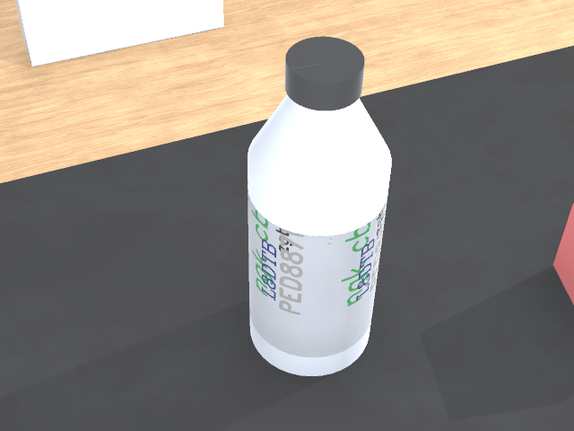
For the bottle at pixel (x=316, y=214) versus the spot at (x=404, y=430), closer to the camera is the bottle at pixel (x=316, y=214).
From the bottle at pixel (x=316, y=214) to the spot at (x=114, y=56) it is 140 cm.
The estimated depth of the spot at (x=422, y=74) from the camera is 167 cm.
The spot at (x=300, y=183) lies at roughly 36 cm from the camera.
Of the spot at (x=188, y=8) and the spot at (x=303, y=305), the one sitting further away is the spot at (x=188, y=8).
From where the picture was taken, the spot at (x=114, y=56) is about 170 cm away.
